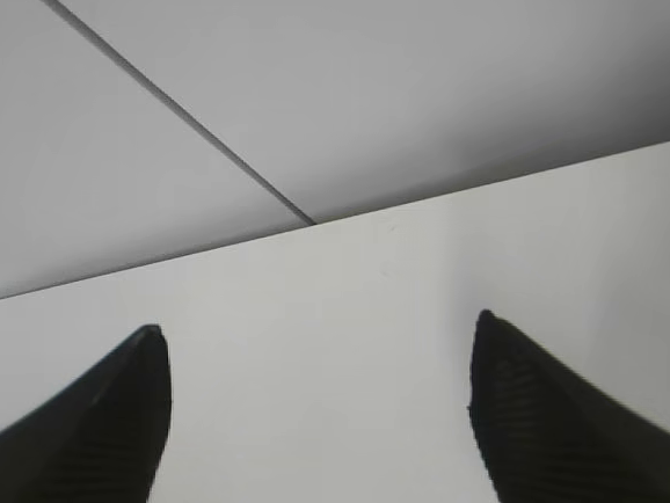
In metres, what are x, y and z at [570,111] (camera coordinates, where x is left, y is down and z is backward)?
(-0.110, -0.065, -0.268)

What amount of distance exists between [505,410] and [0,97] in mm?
262

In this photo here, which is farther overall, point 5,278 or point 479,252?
point 5,278

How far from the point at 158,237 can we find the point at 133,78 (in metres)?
0.150

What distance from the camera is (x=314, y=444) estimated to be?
0.265 m

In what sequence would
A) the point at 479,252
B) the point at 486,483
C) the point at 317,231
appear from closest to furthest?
the point at 486,483, the point at 479,252, the point at 317,231

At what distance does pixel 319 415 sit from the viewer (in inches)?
10.61

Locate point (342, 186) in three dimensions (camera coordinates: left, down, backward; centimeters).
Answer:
(-0.4, -3.7, -31.9)

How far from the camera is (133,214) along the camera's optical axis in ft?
1.156

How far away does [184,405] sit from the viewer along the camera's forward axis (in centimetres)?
31.6

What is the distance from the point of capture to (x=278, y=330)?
302mm

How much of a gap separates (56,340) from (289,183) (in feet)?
0.705

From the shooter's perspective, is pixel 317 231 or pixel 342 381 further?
pixel 317 231

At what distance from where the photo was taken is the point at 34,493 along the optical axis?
67 millimetres

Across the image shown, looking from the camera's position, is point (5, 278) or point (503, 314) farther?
point (5, 278)

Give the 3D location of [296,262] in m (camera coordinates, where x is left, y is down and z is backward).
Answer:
(0.022, 0.006, -0.316)

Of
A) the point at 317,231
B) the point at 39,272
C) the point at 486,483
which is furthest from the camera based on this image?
the point at 39,272

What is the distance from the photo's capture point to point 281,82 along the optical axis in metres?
0.250

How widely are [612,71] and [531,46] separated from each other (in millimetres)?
41

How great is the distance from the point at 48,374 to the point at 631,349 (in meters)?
0.355

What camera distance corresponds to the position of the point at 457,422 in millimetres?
236

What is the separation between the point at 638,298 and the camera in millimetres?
220
